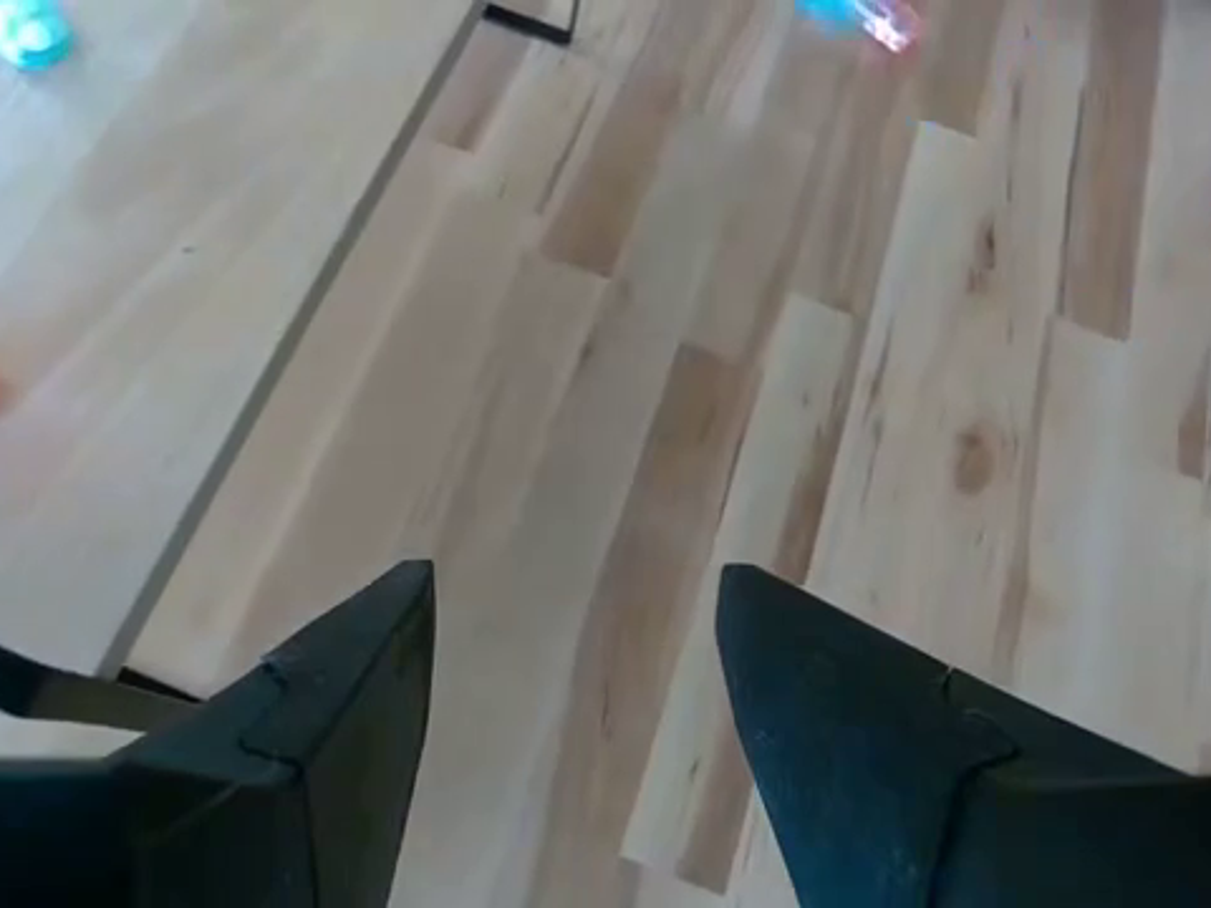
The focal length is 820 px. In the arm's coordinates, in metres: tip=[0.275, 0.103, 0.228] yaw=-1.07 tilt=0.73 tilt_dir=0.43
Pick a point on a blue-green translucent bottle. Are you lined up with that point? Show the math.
Blue-green translucent bottle: pixel (39, 41)
Going straight down, the gripper lands at: (508, 728)
Offset right in the image ~ -0.152 m
Offset up in the image ~ 0.186 m
Image right, in the arm's axes = (cos(yaw), sin(yaw)) = (cos(-1.07), sin(-1.07)) = (0.480, -0.877)
Image up, in the arm's axes = (-sin(yaw), cos(yaw)) = (0.877, 0.480)
Move = offset right * image right + offset up * image up = -0.152 * (0.480, -0.877) + 0.186 * (0.877, 0.480) = (0.090, 0.223) m
Target = tip + move = (0.275, 0.103) + (0.090, 0.223) = (0.365, 0.326) m
Distance to move = sqrt(0.090**2 + 0.223**2) = 0.240 m
Lined up (within 0.02 m)? 0.240 >= 0.02, so no
